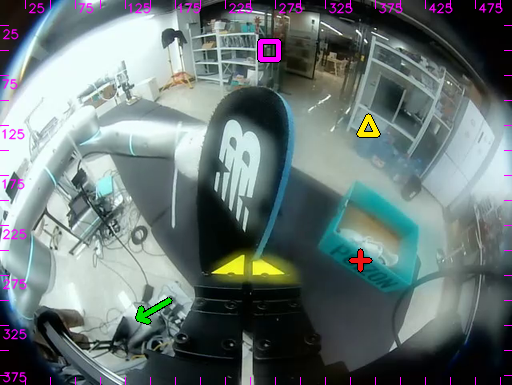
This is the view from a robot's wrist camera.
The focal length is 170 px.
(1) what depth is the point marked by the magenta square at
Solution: 249 cm
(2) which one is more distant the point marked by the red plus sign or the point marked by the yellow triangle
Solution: the point marked by the yellow triangle
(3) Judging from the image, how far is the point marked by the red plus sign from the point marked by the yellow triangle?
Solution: 254 cm
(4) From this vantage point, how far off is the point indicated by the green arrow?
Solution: 70 cm
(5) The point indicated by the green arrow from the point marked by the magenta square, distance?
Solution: 428 cm
